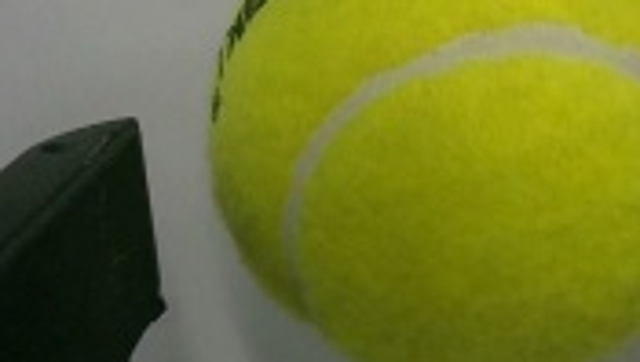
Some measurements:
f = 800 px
<question>How far is the ball at 477,122 from where the picture was taken? Report lengths in centimeters. Answer in JSON.</question>
<answer>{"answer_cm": 7.2}</answer>
<question>How far away from the viewer does pixel 539,118 sit? Report lengths in centimeters. Answer in JSON.</question>
<answer>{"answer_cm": 7.1}</answer>
<question>Tell me how much more distant pixel 148,144 is than pixel 330,74. Report lengths in centimeters. Answer in JSON.</question>
<answer>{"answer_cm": 6.4}</answer>
<question>What's the range from the camera to pixel 400,162? Report lengths in centimeters. Answer in JSON.</question>
<answer>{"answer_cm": 7.5}</answer>
<question>Depth to pixel 122,191, please. Report lengths in centimeters. Answer in JSON.</question>
<answer>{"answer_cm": 9.5}</answer>
